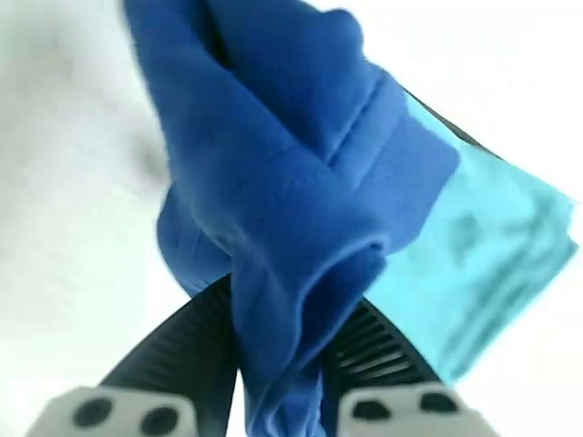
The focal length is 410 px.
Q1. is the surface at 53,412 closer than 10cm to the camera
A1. Yes

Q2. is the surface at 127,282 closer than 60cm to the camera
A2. Yes

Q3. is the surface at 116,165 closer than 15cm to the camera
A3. No

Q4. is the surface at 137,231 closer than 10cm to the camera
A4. No

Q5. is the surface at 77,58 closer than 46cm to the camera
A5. Yes

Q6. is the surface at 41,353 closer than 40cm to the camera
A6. Yes

